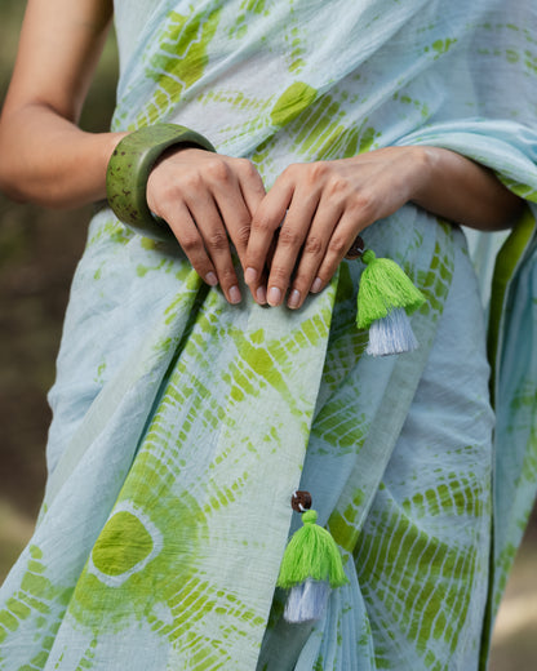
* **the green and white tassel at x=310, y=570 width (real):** 4.5 cm.
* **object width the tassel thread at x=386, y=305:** 4.8 cm.
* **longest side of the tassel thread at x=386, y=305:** 8.4 cm.
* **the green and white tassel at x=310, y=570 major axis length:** 7.4 cm.
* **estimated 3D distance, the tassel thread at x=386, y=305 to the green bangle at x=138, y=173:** 20.3 cm.
